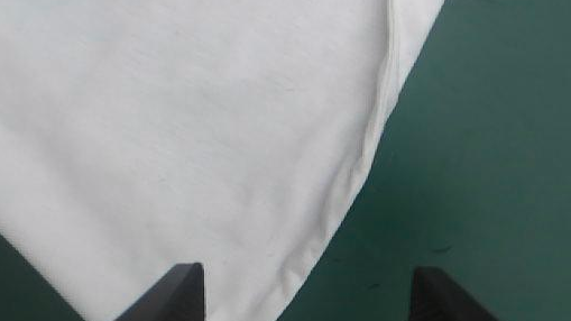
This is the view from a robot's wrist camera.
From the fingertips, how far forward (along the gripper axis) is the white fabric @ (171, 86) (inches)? 5.3 in
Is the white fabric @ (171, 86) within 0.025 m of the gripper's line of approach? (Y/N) N
